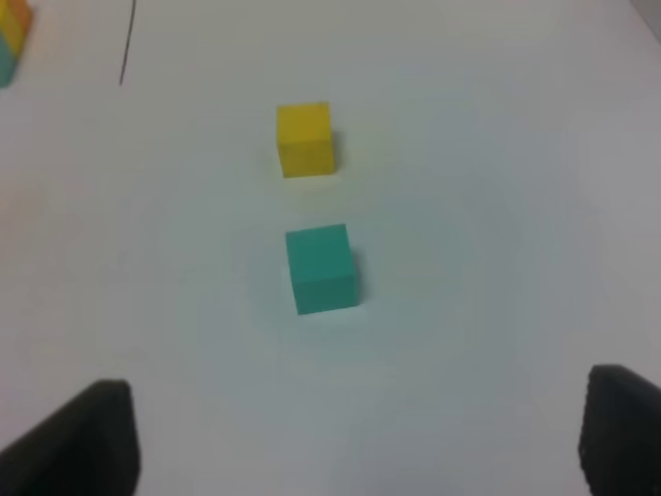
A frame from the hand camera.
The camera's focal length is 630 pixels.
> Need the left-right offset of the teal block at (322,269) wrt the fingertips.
left by 0.1 cm
